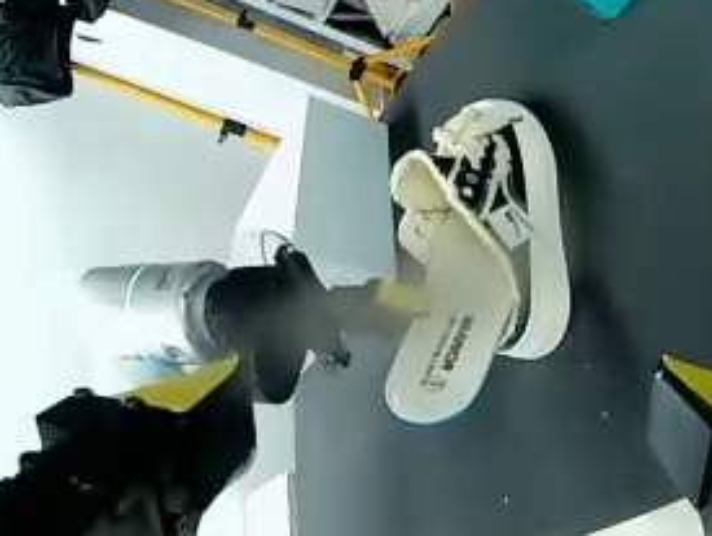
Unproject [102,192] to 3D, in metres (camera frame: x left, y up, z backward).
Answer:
(0.957, 0.241, -1.870)

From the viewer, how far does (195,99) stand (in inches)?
94.95

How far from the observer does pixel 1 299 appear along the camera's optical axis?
152.8 cm

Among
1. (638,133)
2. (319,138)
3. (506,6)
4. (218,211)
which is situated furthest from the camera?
(218,211)

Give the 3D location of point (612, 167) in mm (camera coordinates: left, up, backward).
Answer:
(-198, 76, -385)

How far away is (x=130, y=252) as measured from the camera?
182.5 cm

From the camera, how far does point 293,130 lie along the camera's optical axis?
838mm

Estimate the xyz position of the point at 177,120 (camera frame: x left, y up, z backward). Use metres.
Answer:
(0.766, 0.585, -2.147)

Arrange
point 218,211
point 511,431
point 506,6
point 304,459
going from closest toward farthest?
point 511,431, point 506,6, point 304,459, point 218,211

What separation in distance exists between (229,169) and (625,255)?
1972 mm

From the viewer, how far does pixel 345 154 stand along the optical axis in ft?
2.502

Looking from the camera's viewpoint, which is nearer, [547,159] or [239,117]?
[547,159]

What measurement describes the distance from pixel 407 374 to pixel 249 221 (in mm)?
728

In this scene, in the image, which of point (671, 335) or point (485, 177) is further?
point (485, 177)

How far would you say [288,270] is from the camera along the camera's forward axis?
0.431 meters

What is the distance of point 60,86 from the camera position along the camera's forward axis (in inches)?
55.70

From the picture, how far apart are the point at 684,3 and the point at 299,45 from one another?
7.184 feet

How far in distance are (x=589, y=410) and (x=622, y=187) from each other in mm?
169

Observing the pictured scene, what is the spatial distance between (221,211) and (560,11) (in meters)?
1.734

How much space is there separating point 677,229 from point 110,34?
2488 millimetres

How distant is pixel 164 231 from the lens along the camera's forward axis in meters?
1.917

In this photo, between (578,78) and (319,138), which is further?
(319,138)

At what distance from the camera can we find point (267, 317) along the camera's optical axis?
42.9 centimetres
